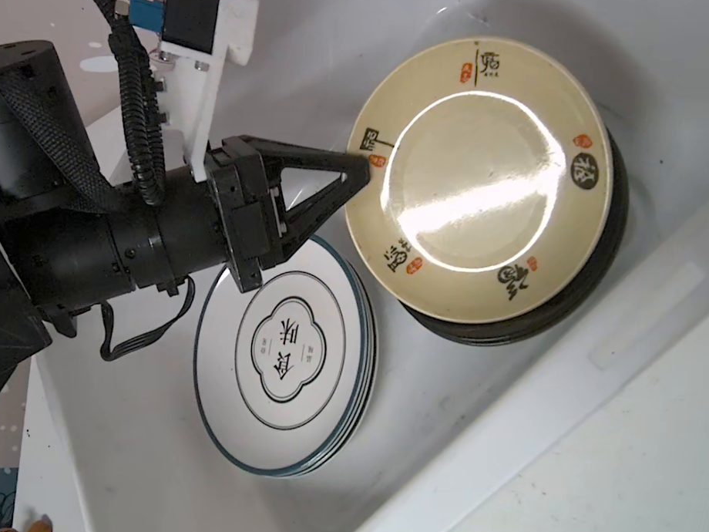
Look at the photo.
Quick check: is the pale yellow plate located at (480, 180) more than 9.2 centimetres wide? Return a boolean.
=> true
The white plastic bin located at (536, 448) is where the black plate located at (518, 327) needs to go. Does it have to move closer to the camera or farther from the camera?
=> closer
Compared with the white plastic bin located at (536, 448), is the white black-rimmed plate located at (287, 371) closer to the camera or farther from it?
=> farther
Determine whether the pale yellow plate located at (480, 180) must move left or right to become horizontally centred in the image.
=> left
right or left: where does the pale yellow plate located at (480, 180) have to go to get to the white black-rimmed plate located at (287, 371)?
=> left
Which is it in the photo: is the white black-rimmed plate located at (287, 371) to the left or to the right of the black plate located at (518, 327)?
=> left
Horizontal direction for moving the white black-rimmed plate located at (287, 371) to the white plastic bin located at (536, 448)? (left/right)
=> right
